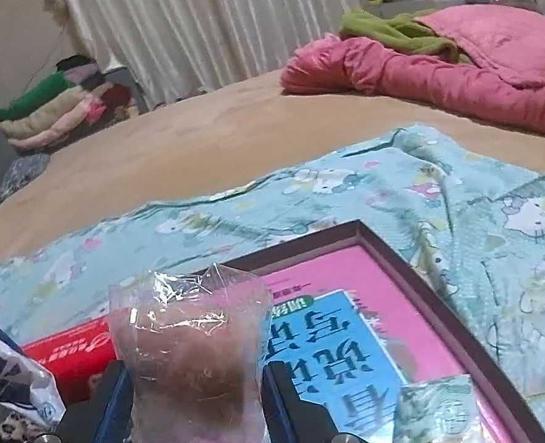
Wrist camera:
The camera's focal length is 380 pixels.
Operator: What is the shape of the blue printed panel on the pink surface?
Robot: The blue printed panel is rectangular.
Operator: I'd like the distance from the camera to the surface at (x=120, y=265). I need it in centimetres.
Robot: 51.8
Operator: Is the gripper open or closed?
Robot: Open, with its fingers apart.
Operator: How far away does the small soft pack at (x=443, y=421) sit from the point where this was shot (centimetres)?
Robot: 19.1
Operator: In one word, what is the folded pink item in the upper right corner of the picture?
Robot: Blanket
